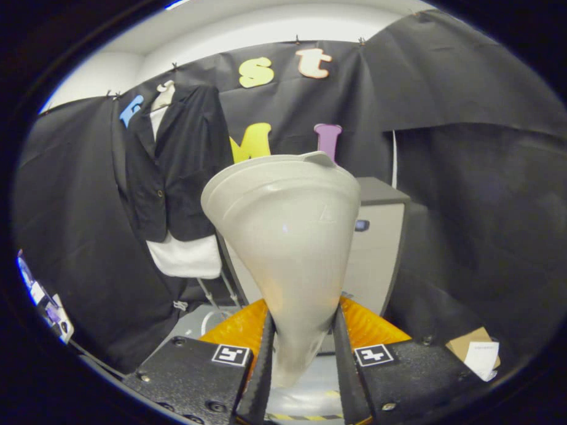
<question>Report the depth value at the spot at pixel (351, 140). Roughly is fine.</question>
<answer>About 93 cm.</answer>
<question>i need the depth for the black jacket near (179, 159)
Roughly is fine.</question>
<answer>I'd say 54 cm.</answer>
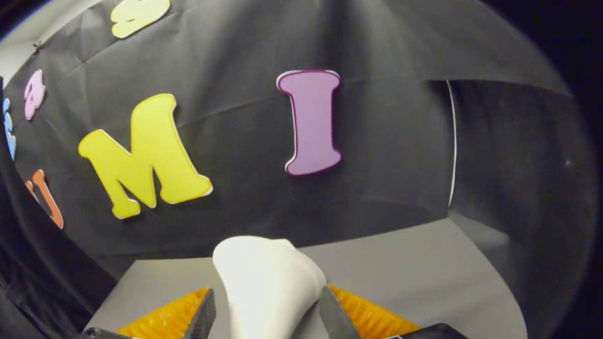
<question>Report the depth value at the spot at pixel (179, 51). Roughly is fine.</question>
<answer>About 44 cm.</answer>
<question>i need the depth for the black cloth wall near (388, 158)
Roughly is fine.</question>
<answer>I'd say 64 cm.</answer>
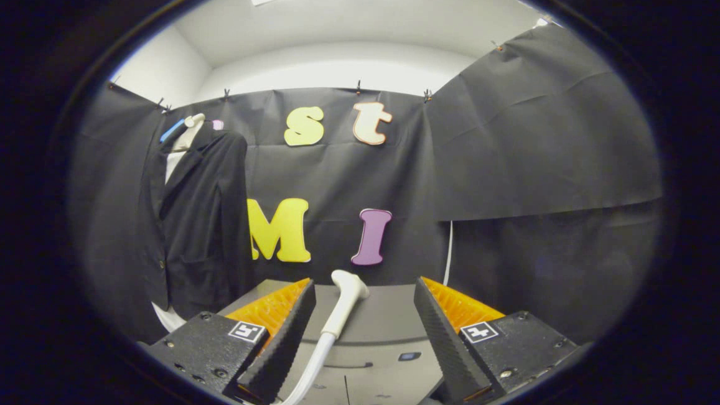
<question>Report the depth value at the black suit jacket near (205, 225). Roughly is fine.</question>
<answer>About 40 cm.</answer>
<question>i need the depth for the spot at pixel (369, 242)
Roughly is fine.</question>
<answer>I'd say 95 cm.</answer>
